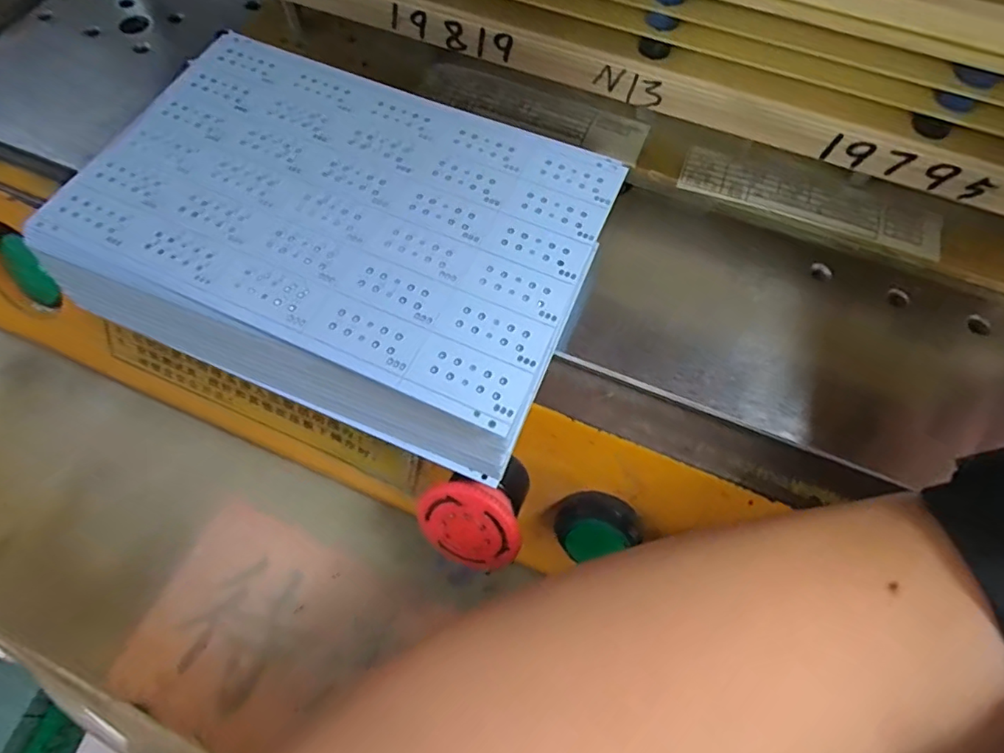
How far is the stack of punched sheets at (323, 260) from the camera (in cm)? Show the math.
Endpoints: (56, 191), (537, 393)
Actual size ~ 18.1 cm
Size in pixels = sqrt((537 - 56)**2 + (393 - 191)**2) = 522 px
Focal length ~ 570 px
Distance from the camera = focal length * actual size / size in pixels = 570 * 18.1 / 522 = 19.8 cm
